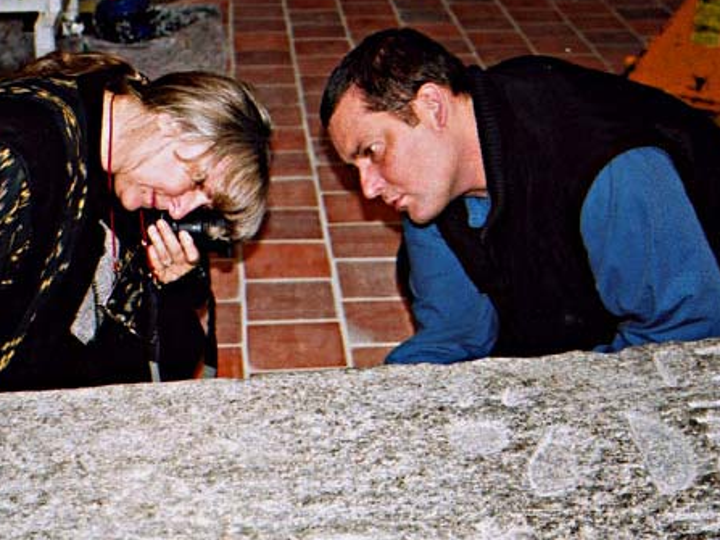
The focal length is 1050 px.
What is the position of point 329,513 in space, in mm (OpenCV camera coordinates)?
(-42, 333, 1422)

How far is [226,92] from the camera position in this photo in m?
1.88

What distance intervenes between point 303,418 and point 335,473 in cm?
14

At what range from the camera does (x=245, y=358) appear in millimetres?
2760

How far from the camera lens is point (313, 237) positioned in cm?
337

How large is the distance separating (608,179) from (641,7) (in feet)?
13.2

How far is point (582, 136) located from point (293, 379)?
67cm

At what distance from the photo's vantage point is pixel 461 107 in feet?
6.45

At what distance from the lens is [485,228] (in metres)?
2.03

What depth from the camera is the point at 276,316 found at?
9.71 ft

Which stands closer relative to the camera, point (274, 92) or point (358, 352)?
point (358, 352)

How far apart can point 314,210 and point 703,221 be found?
176 cm

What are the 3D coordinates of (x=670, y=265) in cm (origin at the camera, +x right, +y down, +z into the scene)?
(53, -1, 184)

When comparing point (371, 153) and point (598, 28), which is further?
point (598, 28)

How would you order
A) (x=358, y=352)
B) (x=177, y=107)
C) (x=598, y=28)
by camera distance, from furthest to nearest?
(x=598, y=28) → (x=358, y=352) → (x=177, y=107)

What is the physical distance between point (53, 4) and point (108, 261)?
2.83 m

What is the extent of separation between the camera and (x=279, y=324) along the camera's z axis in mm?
2923

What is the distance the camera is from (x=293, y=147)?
12.9ft

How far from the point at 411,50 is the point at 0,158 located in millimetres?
758

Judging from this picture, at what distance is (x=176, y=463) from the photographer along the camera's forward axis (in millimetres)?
1503

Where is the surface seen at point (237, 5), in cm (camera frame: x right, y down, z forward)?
(-64, -138, 550)

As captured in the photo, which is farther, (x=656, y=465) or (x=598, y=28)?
(x=598, y=28)

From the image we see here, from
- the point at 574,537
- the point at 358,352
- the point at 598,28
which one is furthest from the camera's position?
the point at 598,28
